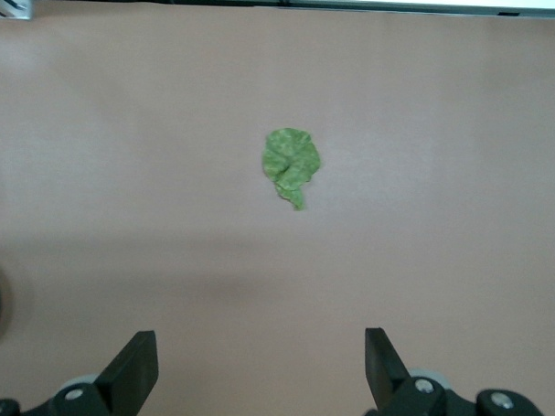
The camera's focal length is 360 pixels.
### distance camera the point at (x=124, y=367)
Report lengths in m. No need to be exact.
0.12 meters

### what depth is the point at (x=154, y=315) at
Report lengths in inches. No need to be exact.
26 inches

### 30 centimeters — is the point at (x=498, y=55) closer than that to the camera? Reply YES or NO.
NO

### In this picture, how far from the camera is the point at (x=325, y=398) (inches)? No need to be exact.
26 inches

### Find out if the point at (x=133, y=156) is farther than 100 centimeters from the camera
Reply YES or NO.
NO

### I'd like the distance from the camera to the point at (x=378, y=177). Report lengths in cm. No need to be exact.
63 centimeters

